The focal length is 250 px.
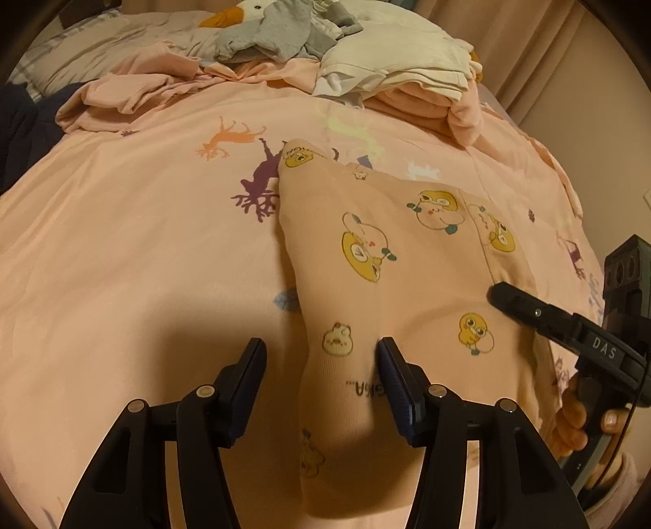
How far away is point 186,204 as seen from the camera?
15.9 centimetres

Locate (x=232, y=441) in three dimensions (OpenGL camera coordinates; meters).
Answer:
(-0.029, -0.051, -0.063)

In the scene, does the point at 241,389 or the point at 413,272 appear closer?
the point at 241,389

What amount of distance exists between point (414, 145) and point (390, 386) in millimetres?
324

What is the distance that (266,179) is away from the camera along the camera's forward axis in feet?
0.635

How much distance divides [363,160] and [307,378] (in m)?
0.226

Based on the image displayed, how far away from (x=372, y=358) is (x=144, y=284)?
0.134 m

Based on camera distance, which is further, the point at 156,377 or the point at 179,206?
the point at 179,206

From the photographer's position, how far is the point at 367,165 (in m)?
0.238

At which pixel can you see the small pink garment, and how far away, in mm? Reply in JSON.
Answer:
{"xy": [390, 252], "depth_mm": 147}

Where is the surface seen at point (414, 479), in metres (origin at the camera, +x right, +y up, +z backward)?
(0.039, -0.088, -0.079)

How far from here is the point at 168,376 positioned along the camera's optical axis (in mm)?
105

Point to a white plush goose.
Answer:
(243, 12)

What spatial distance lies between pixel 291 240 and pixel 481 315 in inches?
4.79

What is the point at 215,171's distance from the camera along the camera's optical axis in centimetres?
18.3

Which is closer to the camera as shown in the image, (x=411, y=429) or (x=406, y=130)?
(x=411, y=429)

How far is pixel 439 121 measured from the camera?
13.32 inches

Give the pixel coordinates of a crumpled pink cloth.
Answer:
[130, 97]

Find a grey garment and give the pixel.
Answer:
(281, 32)

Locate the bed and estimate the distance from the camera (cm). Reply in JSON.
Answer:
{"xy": [142, 243], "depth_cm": 13.4}

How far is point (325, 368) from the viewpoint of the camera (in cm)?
9.4

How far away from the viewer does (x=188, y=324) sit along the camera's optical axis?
12.2cm
